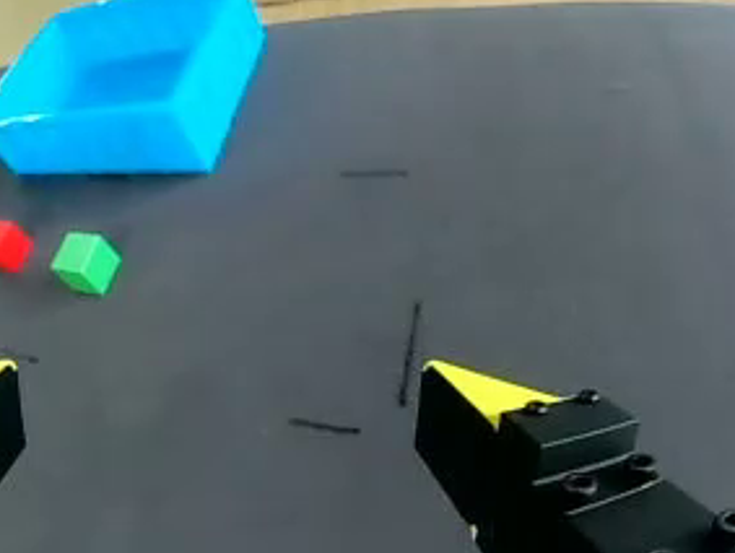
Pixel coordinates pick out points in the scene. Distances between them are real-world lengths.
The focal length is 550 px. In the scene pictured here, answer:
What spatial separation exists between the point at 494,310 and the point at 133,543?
0.745 feet

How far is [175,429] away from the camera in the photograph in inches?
11.28

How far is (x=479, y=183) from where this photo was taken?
0.332 metres

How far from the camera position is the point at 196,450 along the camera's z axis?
0.912 ft

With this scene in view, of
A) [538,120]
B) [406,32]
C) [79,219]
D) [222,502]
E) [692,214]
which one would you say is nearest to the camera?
[222,502]

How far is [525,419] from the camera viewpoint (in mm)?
85

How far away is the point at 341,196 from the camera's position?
34.9 cm

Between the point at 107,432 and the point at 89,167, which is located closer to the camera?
the point at 107,432

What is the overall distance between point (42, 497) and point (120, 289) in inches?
5.94

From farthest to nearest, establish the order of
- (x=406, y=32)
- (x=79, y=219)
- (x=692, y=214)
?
(x=406, y=32) > (x=79, y=219) > (x=692, y=214)

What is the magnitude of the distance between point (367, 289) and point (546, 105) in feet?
0.583

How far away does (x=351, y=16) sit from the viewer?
0.447 meters

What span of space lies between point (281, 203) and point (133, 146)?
12.0cm

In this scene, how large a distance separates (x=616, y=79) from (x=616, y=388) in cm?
21.9

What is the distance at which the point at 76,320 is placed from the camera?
0.337 m

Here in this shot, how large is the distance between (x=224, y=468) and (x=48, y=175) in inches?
12.78

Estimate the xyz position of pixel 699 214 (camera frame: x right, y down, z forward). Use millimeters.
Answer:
(202, -26, 286)

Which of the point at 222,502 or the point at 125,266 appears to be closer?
the point at 222,502

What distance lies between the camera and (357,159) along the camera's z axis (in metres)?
0.361

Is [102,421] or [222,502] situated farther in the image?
[102,421]

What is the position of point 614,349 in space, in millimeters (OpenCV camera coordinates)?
(128, 41, 263)

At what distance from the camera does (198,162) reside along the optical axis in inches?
14.57

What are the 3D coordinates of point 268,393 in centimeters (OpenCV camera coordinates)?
(-5.1, 6.4, 28.9)
